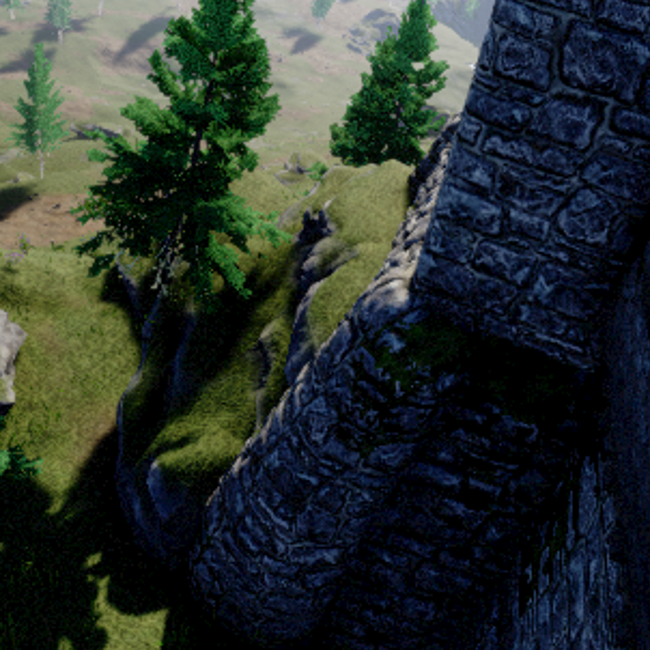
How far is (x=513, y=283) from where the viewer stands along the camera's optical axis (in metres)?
10.2

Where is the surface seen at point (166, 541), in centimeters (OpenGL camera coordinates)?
(-317, -441, -1544)

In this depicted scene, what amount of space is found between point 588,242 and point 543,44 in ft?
9.36

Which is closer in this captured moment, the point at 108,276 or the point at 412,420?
the point at 412,420

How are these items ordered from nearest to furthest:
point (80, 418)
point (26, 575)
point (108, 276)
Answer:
point (26, 575) → point (80, 418) → point (108, 276)

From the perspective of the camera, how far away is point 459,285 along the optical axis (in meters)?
10.5

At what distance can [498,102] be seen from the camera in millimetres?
8737

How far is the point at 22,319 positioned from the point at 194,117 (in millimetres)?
9991

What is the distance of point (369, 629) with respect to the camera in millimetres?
14554

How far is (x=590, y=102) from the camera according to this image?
829cm

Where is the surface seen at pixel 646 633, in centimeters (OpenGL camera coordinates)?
(266, -251, -564)

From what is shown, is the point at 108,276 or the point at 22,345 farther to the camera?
the point at 108,276

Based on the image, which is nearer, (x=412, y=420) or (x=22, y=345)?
(x=412, y=420)

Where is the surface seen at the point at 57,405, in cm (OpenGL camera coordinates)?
(-693, -200, -1960)

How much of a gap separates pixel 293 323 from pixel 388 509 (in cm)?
501

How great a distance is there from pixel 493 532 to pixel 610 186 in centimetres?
673

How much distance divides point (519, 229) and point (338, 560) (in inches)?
278

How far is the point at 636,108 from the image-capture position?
8120mm

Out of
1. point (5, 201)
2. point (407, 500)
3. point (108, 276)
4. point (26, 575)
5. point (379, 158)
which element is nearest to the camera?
point (407, 500)

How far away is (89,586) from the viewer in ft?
49.8

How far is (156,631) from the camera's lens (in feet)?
47.3

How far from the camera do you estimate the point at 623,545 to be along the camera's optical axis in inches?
299

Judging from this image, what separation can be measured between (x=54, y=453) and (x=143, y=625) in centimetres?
569
